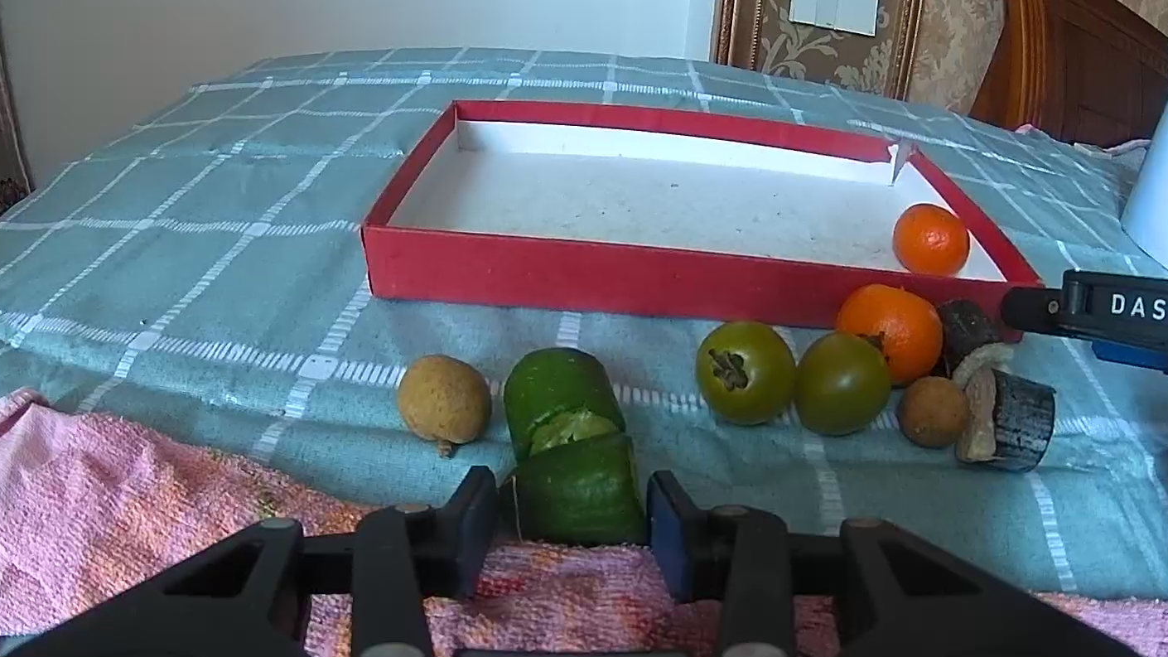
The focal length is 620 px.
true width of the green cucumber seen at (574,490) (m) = 0.03
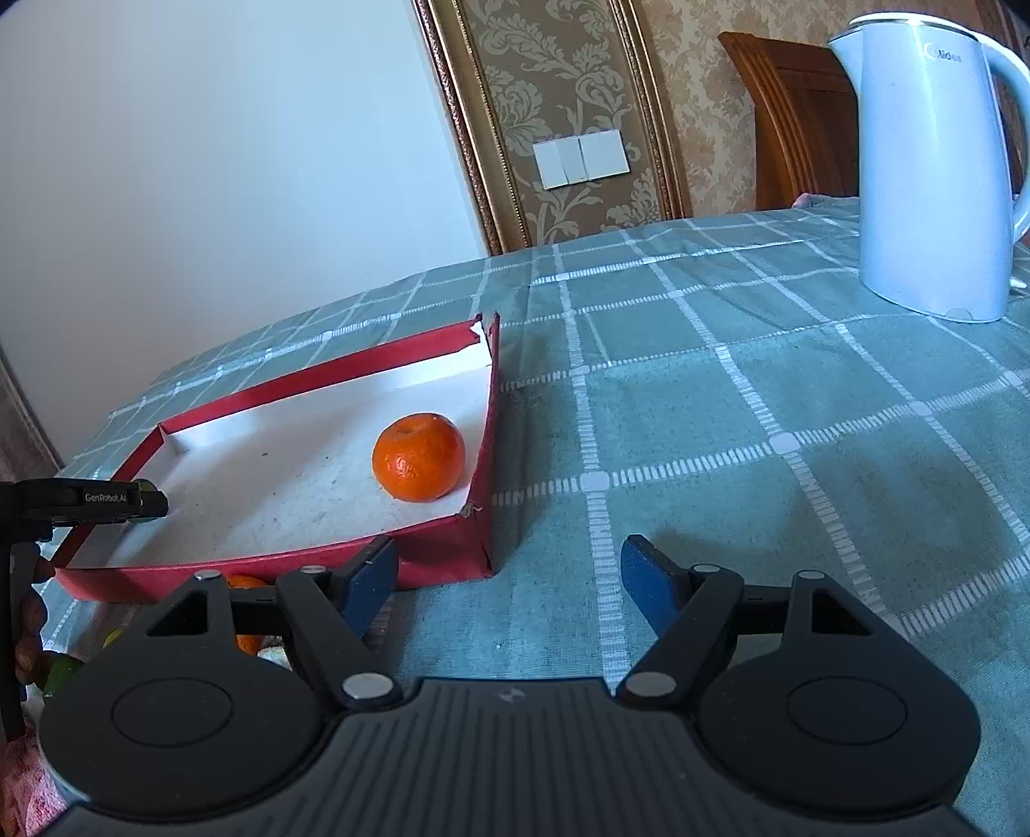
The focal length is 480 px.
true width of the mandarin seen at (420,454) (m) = 0.04
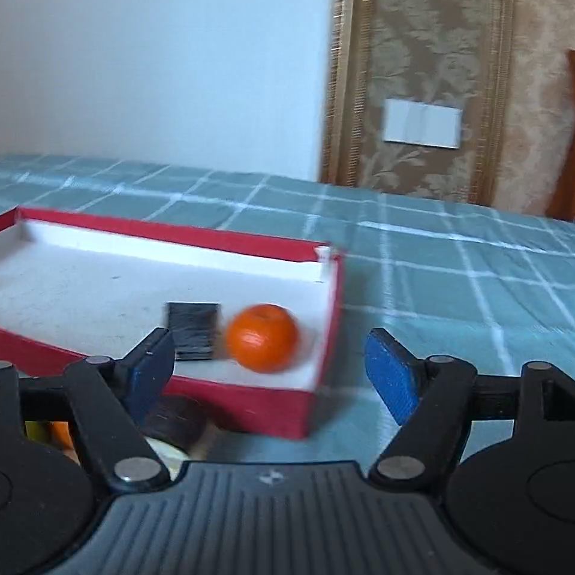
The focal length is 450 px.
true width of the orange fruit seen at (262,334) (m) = 0.04
